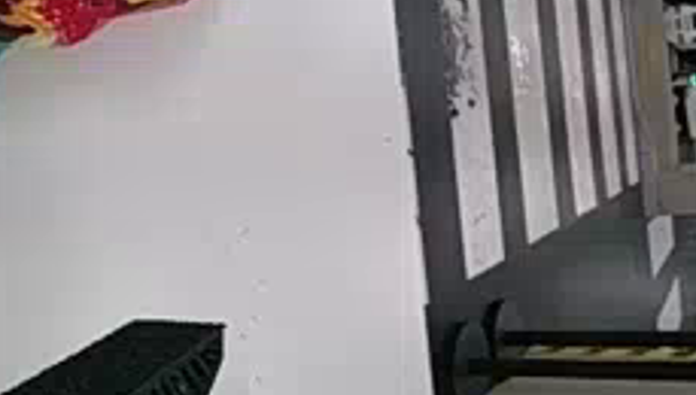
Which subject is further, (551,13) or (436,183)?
(551,13)

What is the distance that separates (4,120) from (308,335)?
0.24 m

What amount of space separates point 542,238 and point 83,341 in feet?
10.41

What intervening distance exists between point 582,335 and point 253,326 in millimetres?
2369

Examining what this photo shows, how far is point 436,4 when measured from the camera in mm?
2408

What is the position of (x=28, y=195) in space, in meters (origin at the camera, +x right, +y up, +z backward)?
(-0.135, 0.002, -0.314)

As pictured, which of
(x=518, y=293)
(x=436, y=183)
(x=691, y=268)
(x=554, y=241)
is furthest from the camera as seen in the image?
(x=691, y=268)

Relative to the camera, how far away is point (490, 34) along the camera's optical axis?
2856 mm

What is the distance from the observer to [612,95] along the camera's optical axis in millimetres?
5109

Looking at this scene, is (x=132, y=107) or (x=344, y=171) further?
(x=344, y=171)

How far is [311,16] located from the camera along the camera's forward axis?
0.49 m

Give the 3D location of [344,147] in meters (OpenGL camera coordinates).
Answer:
(-0.001, 0.039, -0.513)

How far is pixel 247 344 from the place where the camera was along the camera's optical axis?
41.8 cm

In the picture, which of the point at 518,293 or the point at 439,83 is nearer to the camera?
the point at 439,83

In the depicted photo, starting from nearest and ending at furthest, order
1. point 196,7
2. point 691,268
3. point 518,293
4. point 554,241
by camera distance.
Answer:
point 196,7 < point 518,293 < point 554,241 < point 691,268

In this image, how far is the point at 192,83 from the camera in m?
0.39

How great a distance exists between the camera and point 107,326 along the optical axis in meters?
0.34

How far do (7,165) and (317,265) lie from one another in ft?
0.72

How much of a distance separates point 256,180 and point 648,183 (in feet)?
21.00

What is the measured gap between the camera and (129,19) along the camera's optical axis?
359mm

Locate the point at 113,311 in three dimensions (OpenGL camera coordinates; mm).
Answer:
(-110, -54, -347)

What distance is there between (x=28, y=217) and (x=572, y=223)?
379.8cm

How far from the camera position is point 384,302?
0.55 m
